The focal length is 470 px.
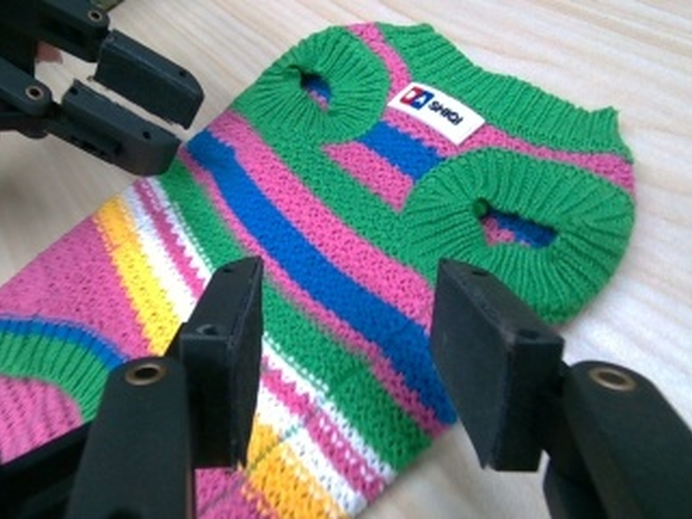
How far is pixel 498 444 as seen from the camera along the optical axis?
0.253 ft

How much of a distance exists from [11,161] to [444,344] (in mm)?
268

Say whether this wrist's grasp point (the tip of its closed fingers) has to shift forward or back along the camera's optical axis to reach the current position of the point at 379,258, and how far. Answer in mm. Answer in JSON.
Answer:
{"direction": "forward", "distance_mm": 43}

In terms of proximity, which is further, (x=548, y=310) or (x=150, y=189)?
(x=150, y=189)

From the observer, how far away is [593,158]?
15.5 cm

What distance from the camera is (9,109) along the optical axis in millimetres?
145

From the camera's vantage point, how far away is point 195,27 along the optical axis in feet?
0.86

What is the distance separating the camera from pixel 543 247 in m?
0.15

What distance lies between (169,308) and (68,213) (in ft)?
0.31

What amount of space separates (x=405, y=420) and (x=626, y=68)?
0.15 metres

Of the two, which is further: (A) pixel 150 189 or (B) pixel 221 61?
(B) pixel 221 61

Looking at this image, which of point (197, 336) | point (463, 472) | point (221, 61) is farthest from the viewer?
point (221, 61)

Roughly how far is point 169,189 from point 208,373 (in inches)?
5.71

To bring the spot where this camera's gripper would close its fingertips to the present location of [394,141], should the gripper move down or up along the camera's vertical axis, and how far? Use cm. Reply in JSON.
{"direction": "up", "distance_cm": 5.1}

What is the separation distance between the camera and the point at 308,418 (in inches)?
5.38

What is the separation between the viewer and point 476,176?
16.1cm

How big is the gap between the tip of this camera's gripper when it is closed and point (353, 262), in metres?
0.05

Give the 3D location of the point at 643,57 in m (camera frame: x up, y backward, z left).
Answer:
(0.073, -0.180, -0.107)

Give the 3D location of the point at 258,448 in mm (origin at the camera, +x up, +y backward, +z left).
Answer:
(-55, -135, 26)

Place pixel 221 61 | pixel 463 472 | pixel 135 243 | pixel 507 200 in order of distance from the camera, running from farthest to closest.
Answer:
1. pixel 221 61
2. pixel 135 243
3. pixel 507 200
4. pixel 463 472

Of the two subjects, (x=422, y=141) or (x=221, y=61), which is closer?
(x=422, y=141)

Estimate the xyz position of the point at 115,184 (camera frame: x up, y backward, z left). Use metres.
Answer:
(0.036, -0.217, 0.111)

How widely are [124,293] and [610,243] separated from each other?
0.539 ft

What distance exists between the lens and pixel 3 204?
231mm

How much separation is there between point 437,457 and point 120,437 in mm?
100

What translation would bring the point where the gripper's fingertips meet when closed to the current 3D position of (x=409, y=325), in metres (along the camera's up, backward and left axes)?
(-0.013, -0.029, -0.020)

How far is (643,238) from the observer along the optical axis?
14.8 cm
